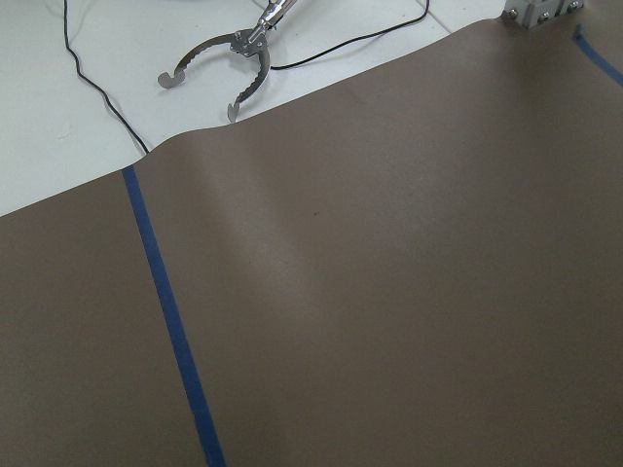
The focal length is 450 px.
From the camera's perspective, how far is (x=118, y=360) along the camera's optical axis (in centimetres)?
29.1

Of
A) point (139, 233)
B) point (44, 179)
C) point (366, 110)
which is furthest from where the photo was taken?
point (44, 179)

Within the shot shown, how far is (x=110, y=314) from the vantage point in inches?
12.12

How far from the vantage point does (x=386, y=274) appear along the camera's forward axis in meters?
0.303

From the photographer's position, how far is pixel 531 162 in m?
0.337

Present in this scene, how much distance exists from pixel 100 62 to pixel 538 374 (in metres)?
0.633

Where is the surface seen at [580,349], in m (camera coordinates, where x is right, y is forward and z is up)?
(0.158, 0.265, -0.067)

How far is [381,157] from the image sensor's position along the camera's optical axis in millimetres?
353

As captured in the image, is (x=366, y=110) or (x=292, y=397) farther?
(x=366, y=110)

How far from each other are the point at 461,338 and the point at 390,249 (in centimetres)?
7.4

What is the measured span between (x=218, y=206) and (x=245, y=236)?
1.42 inches

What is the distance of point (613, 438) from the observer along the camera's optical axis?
0.240m

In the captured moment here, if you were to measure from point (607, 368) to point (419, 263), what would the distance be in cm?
12.2

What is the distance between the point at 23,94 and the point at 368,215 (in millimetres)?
531

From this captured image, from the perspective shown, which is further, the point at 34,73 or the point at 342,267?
the point at 34,73

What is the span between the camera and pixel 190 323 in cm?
29.9

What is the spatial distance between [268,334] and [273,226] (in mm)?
81

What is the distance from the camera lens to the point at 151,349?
11.51 inches

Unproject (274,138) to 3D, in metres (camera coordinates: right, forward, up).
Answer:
(-0.031, 0.374, 0.081)

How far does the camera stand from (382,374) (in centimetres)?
27.0

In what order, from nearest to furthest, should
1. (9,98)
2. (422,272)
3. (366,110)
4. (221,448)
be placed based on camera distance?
(221,448)
(422,272)
(366,110)
(9,98)

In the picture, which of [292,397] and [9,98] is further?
[9,98]

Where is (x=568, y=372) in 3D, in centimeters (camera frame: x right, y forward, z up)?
(14.7, 26.0, -7.8)
